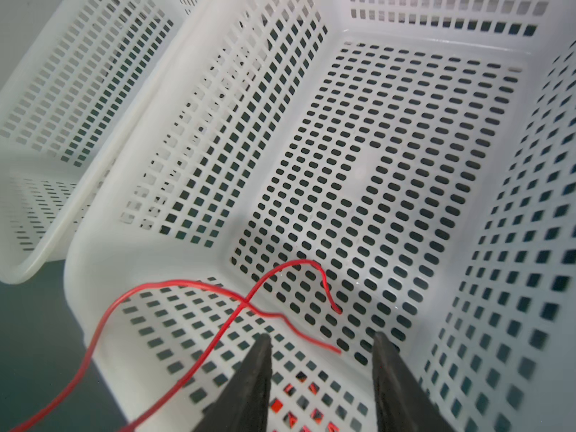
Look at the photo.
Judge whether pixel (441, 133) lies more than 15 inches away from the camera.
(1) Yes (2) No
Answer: 2
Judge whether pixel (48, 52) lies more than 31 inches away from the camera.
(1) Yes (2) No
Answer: 2
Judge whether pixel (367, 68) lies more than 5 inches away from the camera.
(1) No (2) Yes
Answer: 2
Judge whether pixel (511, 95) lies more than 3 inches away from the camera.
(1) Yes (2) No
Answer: 1
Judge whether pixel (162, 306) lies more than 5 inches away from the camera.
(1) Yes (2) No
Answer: 1
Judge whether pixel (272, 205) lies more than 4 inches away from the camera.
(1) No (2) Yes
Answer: 2
